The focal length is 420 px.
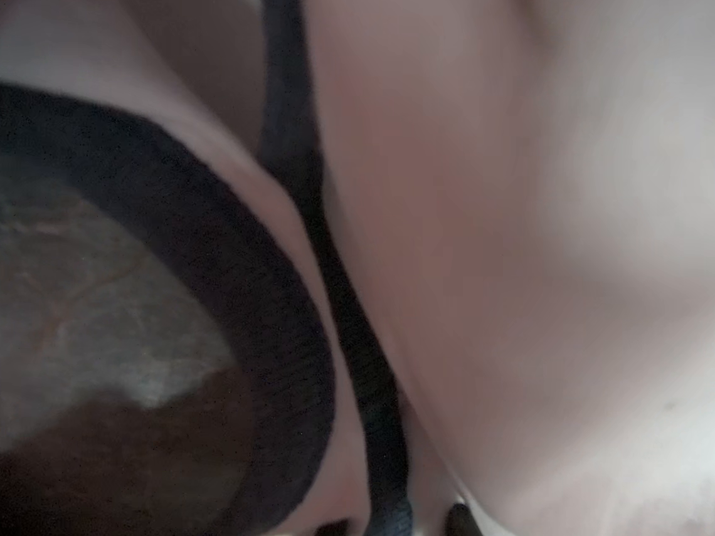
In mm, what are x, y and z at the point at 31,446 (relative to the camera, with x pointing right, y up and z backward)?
(-68, -36, -95)

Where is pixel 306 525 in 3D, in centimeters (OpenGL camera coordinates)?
(-1.1, -5.2, -9.0)

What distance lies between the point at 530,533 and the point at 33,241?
0.114 meters

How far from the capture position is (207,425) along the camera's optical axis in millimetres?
100

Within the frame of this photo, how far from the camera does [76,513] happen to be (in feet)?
0.326

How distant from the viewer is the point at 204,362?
0.316 ft

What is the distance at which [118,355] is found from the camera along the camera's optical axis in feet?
0.307

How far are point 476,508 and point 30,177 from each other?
107 millimetres

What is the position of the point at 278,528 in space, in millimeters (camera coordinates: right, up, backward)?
(-17, -53, -91)

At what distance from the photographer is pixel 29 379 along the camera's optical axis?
0.092 meters

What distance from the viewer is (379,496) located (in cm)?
8.9

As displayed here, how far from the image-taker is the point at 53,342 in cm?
9.1

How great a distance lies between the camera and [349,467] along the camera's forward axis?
8.7 cm

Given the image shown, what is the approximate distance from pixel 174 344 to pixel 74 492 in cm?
3.9

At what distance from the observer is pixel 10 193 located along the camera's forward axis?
8.5 cm
